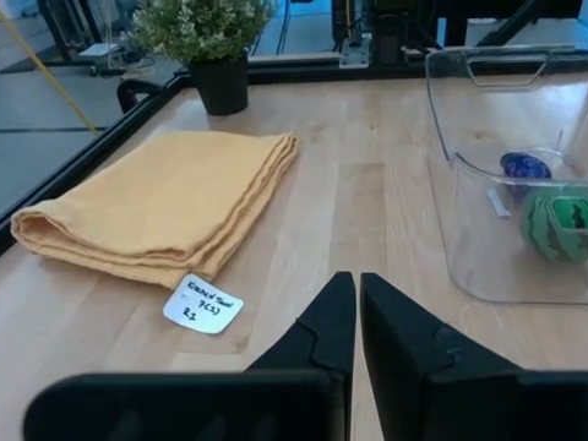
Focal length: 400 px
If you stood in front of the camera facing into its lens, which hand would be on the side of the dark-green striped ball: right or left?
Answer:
Left
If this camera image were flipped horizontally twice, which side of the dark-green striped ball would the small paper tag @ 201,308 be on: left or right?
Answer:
Left
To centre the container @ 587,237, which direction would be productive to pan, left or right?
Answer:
Right
